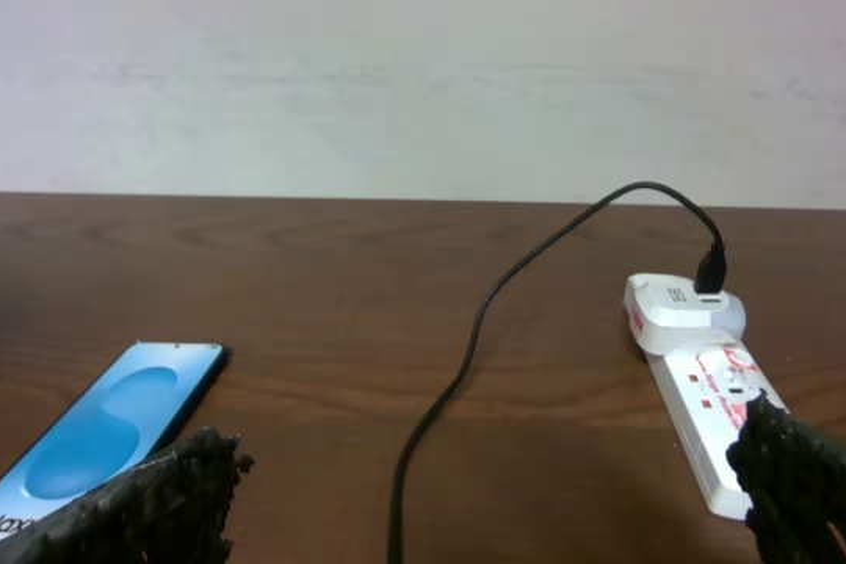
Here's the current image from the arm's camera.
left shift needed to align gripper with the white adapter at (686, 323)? No
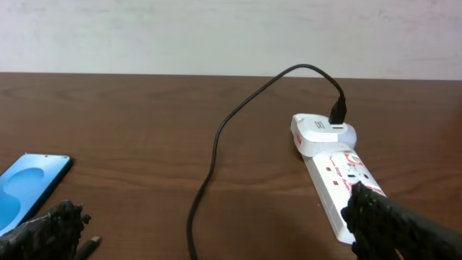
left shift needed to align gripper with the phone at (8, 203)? Yes
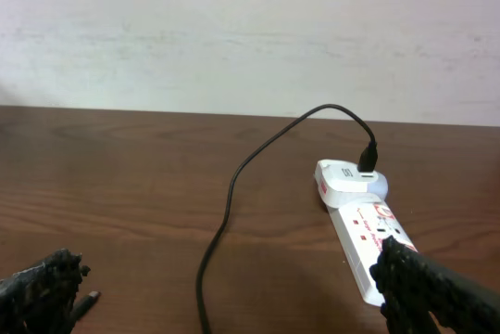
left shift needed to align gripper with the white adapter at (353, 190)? No
